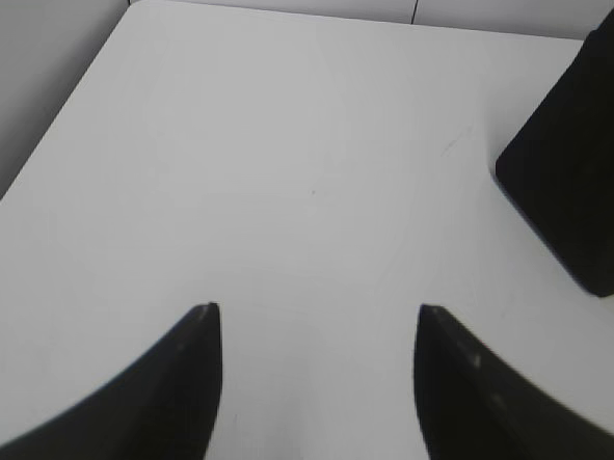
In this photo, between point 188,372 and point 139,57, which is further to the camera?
point 139,57

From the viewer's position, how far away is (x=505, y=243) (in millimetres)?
439

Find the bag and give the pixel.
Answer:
(583, 171)

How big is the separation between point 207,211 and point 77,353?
0.493 ft

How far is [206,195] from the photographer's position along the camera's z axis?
1.494 feet

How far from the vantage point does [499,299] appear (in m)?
0.404

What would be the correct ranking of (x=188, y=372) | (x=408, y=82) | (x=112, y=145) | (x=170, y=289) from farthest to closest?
(x=408, y=82)
(x=112, y=145)
(x=170, y=289)
(x=188, y=372)

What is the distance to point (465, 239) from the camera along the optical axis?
1.442ft

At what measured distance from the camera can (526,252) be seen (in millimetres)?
434

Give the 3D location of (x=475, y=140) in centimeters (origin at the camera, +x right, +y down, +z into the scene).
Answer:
(17.3, -9.2, 52.2)

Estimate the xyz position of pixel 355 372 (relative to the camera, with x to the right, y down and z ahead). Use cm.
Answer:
(3.4, 9.9, 36.1)

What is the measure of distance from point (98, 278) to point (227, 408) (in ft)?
0.475

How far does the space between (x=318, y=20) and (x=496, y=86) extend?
241 millimetres

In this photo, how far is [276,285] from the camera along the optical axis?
0.401 meters

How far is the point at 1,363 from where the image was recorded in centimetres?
35.1

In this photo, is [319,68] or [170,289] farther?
[319,68]

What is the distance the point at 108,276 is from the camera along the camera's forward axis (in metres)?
0.398

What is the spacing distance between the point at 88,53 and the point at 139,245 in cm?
31.4
